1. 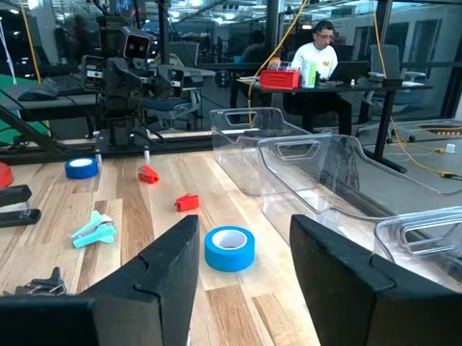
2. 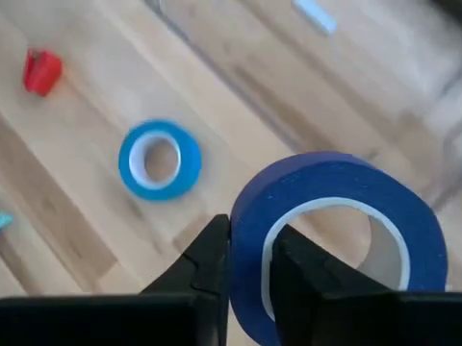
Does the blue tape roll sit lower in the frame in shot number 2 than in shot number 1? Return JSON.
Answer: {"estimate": "no"}
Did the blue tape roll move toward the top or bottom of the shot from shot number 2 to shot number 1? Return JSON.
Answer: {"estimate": "bottom"}
